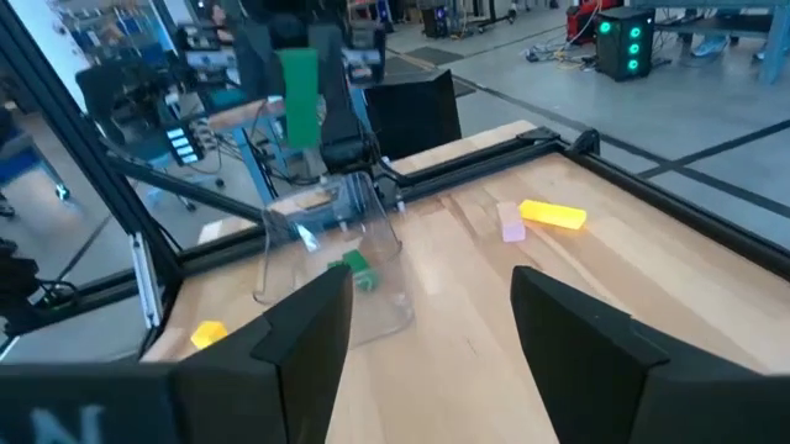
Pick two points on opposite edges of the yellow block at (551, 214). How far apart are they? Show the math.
Physical size ≈ 9.1 cm
Edges: (518, 208), (584, 220)
Apparent size = √((584 − 518)² + (220 − 208)²) = 67 px
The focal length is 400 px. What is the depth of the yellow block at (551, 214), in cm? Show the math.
Depth = focal length × physical size ÷ apparent size = 400 × 9.1 ÷ 67 = 54.3 cm
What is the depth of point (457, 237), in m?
0.593
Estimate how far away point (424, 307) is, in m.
0.488
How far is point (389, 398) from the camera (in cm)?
39.2
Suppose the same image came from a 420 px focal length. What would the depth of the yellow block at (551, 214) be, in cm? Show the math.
Depth = focal length × physical size ÷ apparent size = 420 × 9.1 ÷ 67 = 57.0 cm
